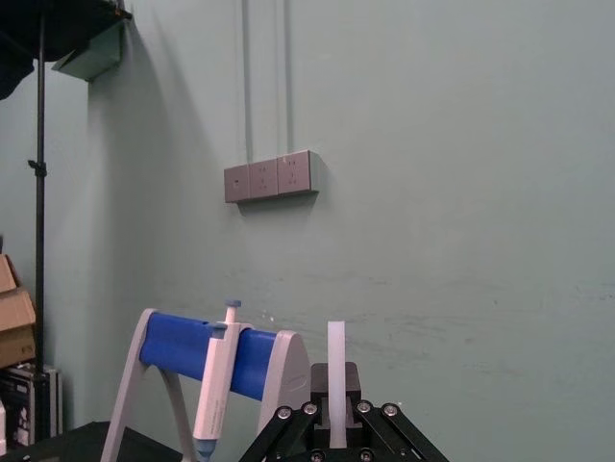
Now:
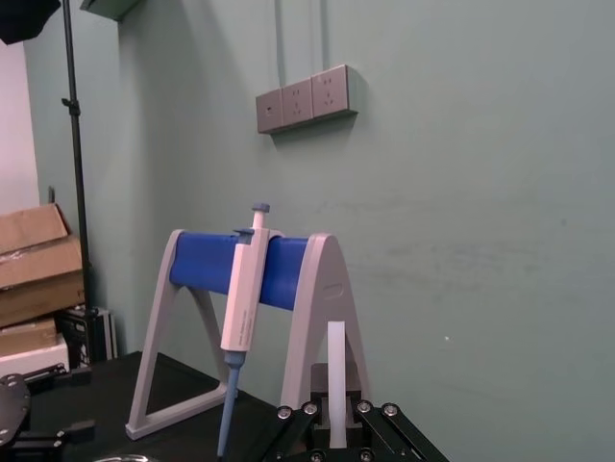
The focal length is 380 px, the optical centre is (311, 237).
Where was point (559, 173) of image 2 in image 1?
[490, 259]
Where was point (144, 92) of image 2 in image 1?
[112, 151]
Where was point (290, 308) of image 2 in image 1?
[259, 399]
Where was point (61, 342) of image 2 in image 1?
[0, 405]
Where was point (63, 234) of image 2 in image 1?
[12, 287]
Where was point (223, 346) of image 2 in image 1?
[195, 436]
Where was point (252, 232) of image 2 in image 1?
[225, 327]
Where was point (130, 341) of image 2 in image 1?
[78, 405]
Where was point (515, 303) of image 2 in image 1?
[458, 372]
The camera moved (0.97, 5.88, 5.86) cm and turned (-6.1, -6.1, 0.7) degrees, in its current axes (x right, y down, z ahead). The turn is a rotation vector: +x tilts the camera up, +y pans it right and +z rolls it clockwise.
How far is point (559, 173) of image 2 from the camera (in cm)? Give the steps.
Match in image 1: (490, 259)
Lens distortion: small
Corrected for the turn = (490, 259) rotated by (6.1, 6.1, -0.7) degrees = (542, 216)
Parallax in y = 216 − 173 = 43 px
Pixels from centre = 216 − 237 = -21 px
Depth = (focal length × move down − pixels from centre × move ahead) / parallax = (380 × 5.88 − (-21) × 5.86) / 43 = (2234.4 − (-123.06)) / 43 = 2357.46 / 43 = 54.8 cm
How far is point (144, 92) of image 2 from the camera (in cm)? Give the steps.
Match in image 1: (112, 151)
Lens distortion: small
Corrected for the turn = (112, 151) rotated by (6.1, 6.1, -0.7) degrees = (155, 115)
Parallax in y = 115 − 92 = 23 px
Pixels from centre = 115 − 237 = -122 px
Depth = (focal length × move down − pixels from centre × move ahead) / parallax = (380 × 5.88 − (-122) × 5.86) / 23 = (2234.4 − (-714.92)) / 23 = 2949.32 / 23 = 128.2 cm
